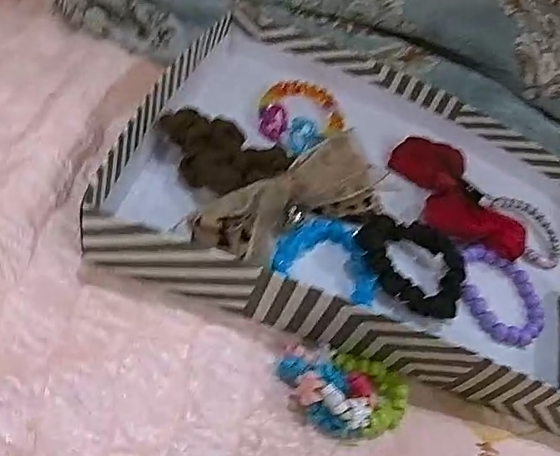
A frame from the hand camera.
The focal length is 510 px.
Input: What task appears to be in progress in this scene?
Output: Sorting or tidying small accessories.
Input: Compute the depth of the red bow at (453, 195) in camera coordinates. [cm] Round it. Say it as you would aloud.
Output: thirty centimetres
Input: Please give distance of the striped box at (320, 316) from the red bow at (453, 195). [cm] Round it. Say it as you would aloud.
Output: fifteen centimetres
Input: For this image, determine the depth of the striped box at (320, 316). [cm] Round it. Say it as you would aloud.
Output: twenty-one centimetres
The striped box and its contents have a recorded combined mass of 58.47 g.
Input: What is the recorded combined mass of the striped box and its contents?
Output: The recorded combined mass of the striped box and its contents is 58.47 g.
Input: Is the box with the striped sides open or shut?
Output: The box is open, with its contents visible from above.
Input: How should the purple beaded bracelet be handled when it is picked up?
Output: It should be grasped gently by its band and lifted without pulling hard, so that the beads are not strained or scattered.
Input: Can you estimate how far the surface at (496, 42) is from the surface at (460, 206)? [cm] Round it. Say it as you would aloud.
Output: twenty centimetres
